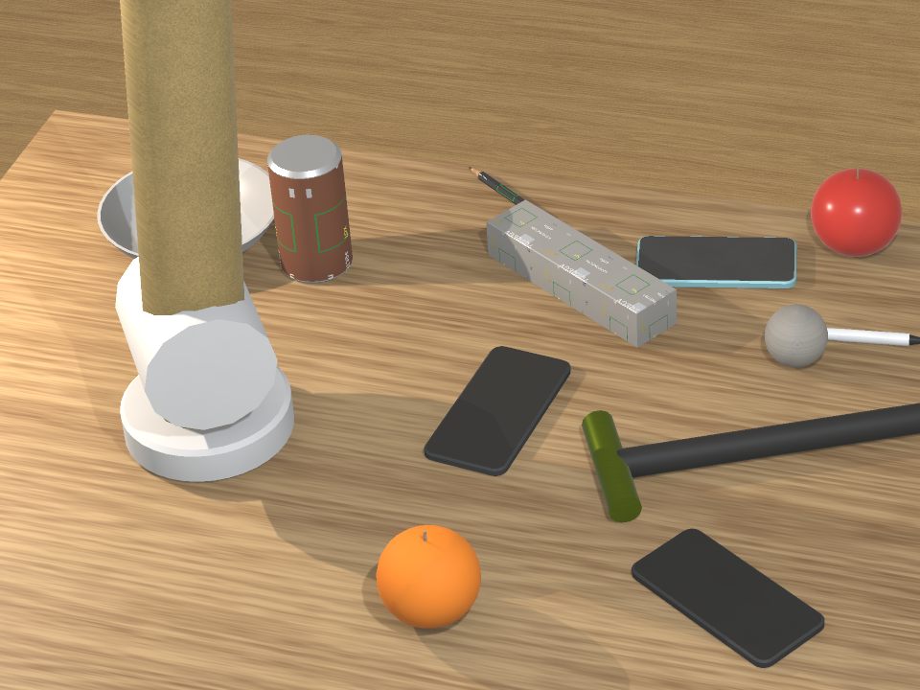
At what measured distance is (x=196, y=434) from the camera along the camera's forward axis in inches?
84.66

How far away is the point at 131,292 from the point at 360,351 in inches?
9.25

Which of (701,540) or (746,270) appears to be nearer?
(701,540)

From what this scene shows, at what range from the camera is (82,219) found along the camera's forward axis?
8.079ft

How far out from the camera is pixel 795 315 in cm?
219.8

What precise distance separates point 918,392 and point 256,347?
0.556 m

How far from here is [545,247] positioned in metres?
2.318

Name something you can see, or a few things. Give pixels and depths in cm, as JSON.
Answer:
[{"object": "phone", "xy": [728, 597], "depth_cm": 200.2}, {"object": "hammer", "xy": [727, 448], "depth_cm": 211.9}]

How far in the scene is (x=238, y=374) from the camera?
2.109 m

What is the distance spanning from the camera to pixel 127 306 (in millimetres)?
2138

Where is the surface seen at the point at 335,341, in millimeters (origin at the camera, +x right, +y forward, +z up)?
(-109, 2294, 3)

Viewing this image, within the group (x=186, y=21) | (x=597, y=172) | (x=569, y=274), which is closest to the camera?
(x=186, y=21)

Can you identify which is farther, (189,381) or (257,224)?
(257,224)

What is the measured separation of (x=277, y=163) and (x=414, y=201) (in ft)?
0.641

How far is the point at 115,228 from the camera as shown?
240.9cm

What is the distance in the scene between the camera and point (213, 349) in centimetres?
208.6

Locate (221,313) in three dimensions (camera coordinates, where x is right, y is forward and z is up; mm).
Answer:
(-189, 2080, 25)

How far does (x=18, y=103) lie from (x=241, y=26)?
0.401 meters
